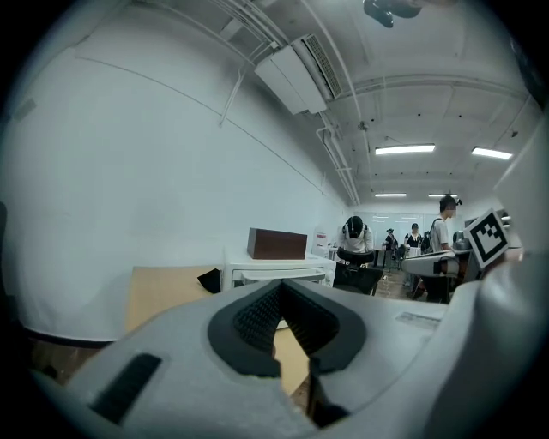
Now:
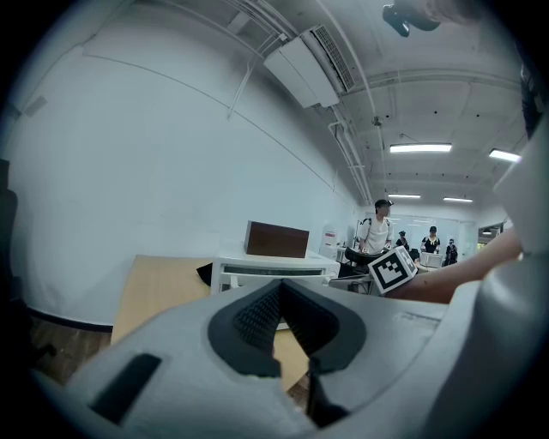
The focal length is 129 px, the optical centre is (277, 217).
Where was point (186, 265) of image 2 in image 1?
[186, 274]
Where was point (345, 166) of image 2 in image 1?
[332, 169]
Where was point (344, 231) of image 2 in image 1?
[334, 232]
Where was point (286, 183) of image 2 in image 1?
[277, 188]
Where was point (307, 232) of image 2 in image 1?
[305, 236]
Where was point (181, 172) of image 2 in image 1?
[175, 181]
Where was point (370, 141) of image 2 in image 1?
[356, 145]
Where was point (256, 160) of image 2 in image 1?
[248, 167]
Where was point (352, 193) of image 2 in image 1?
[340, 194]
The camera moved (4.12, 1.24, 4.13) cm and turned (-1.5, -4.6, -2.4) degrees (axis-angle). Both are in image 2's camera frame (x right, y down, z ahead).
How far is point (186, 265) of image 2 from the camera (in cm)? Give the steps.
Match in image 1: (186, 274)
Lens distortion: too large to triangulate
Depth by eye ≈ 75.1 cm
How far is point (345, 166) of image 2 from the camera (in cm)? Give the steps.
Match in image 1: (332, 169)
Lens distortion: too large to triangulate
Depth by eye ≈ 329.8 cm
